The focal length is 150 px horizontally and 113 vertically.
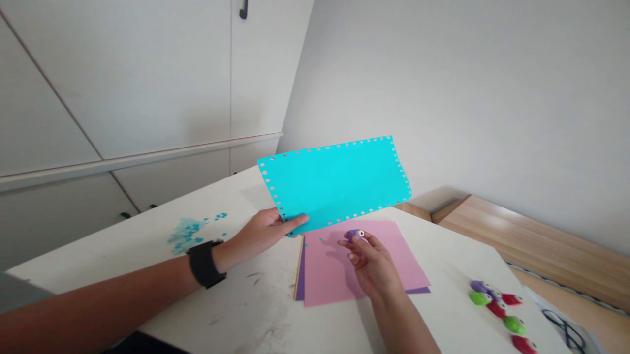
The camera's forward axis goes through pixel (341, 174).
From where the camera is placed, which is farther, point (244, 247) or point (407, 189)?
point (407, 189)

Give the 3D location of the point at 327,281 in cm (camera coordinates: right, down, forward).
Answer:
(-2.8, 27.6, 29.7)

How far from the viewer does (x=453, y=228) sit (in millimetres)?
1018

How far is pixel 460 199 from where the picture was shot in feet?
3.279

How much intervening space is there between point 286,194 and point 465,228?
4.057ft

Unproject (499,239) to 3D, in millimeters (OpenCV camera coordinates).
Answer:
(1055, 571, 1015)

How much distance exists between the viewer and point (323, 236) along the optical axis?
0.384 m

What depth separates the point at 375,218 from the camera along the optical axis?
52.5cm

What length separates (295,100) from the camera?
867 millimetres

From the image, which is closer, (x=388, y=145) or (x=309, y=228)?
(x=309, y=228)

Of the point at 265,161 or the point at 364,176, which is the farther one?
the point at 364,176

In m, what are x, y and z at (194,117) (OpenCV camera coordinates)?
(-0.495, -0.256, 0.513)

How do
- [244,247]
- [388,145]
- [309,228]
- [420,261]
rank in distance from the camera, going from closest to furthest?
[244,247] → [309,228] → [388,145] → [420,261]

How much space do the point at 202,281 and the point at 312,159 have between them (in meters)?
0.279

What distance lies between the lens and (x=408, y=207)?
3.823 ft

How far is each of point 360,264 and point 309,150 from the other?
0.309 m

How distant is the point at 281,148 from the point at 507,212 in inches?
62.08

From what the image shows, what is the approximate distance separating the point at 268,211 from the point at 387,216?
16.31 inches

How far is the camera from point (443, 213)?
3.454 feet

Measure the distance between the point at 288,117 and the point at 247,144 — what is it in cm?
32.7

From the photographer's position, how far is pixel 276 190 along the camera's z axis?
270 mm

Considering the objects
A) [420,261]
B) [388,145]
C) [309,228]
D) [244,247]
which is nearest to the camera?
[244,247]

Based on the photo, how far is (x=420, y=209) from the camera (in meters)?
1.200
